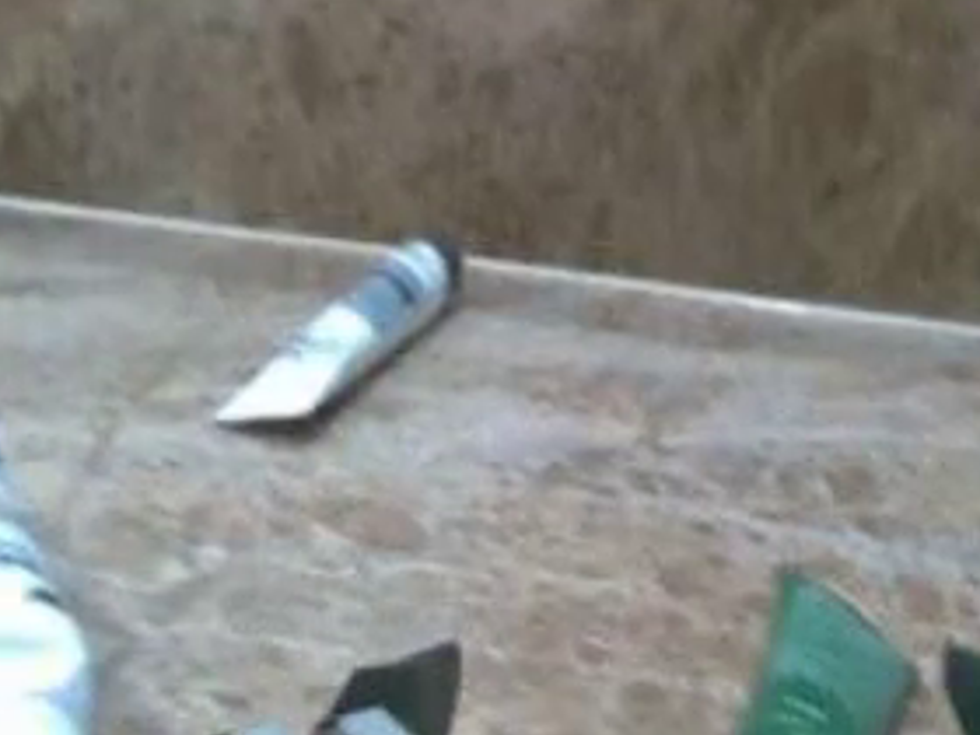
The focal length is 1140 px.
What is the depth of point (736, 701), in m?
0.260
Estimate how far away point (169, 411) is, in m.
0.349
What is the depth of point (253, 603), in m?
0.275
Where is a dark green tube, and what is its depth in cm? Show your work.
Pixel: (820, 687)
Endpoints: (753, 686), (897, 730)
Size in the image = √((897 - 753)² + (730 - 686)²) = 151 px
Actual size ≈ 3.3 cm
Distance from the camera = focal length · actual size / size in the image = 1140 · 3.3 / 151 = 24.9 cm
